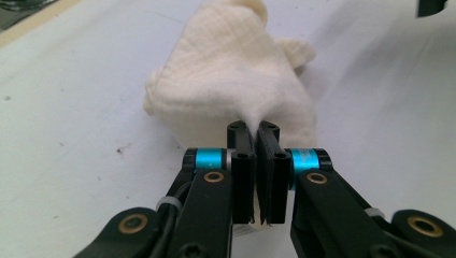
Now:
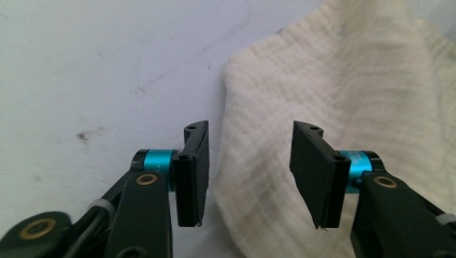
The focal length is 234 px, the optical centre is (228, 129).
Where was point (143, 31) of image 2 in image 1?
[145, 76]
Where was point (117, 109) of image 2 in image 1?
[137, 130]
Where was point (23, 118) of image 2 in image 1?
[83, 147]
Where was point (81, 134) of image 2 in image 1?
[118, 150]
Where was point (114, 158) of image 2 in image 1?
[139, 160]
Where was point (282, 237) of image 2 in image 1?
hidden
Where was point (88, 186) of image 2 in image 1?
[127, 179]
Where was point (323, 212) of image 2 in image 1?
on the gripper
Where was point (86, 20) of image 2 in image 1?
[108, 78]
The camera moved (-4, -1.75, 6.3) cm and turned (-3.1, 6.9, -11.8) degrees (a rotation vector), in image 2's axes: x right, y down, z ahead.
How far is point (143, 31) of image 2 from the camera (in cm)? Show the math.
Match in image 1: (145, 76)
Lens distortion: small
With the camera's turn undone = (145, 76) rotated by (3.1, -6.9, 11.8) degrees = (125, 40)
Disparity in x = 125 - 143 = -18 px
Pixels from centre = 125 - 228 = -103 px
Depth = (focal length * move right - pixels from centre * move ahead) / disparity = (234 * (-4) - (-103) * 6.3) / (-18) = (-936 - (-648.9)) / (-18) = -287.1 / (-18) = 16.0 cm
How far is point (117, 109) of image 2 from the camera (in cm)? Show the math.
Match in image 1: (137, 130)
Lens distortion: small
With the camera's turn undone = (137, 130) rotated by (3.1, -6.9, 11.8) degrees = (106, 94)
Disparity in y = 94 - 109 = -15 px
Pixels from centre = 94 - 129 = -35 px
Depth = (focal length * move down - pixels from centre * move ahead) / disparity = (234 * (-1.75) - (-35) * 6.3) / (-15) = (-409.5 - (-220.5)) / (-15) = -189 / (-15) = 12.6 cm
